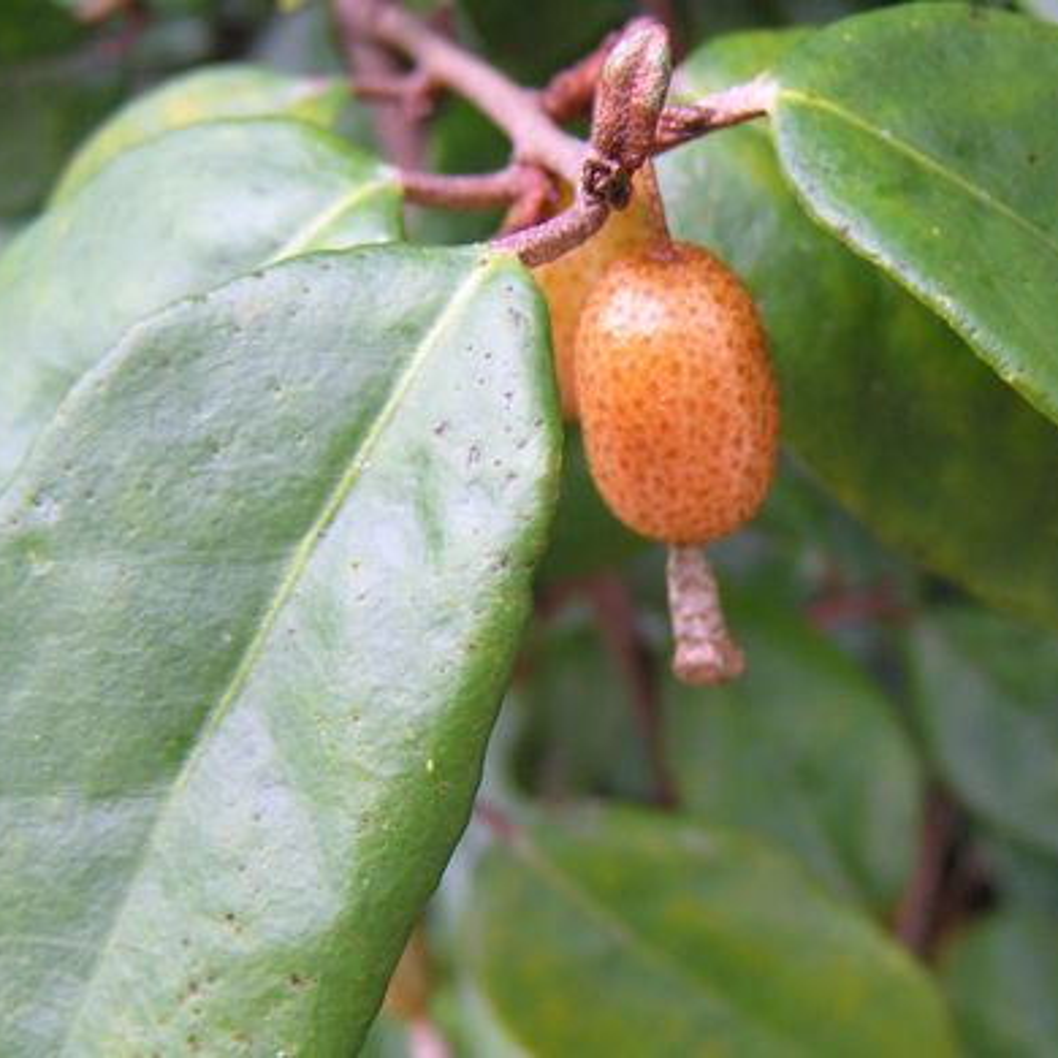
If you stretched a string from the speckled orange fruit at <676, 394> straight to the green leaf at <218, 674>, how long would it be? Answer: 1.2 in
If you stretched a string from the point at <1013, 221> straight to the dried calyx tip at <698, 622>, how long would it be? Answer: 1.2 in
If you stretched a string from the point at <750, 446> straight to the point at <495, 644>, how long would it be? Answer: 0.9 in
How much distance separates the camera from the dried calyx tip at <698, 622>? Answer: 6.8 in
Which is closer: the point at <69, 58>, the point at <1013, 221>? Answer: The point at <1013, 221>
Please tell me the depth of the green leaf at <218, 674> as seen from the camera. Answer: 6.3 in
